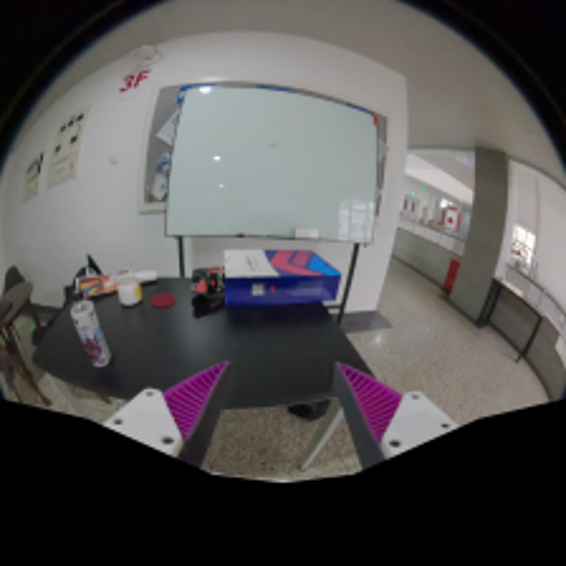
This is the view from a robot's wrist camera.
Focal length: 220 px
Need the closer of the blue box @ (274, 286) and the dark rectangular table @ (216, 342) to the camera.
The dark rectangular table.

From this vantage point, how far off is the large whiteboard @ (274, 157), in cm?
Depth: 102.8 centimeters.

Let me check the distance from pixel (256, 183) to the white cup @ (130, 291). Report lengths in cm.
Somewhere around 79.7 centimeters.

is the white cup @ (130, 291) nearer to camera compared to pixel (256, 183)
Yes

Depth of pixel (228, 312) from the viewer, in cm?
Depth: 67.5 centimeters.

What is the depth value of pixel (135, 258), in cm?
I'd say 141.7 centimeters.

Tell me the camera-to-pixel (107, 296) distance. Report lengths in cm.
Roughly 63.0 centimeters from the viewpoint.

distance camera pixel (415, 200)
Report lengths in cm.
Approximately 371.6 centimeters.

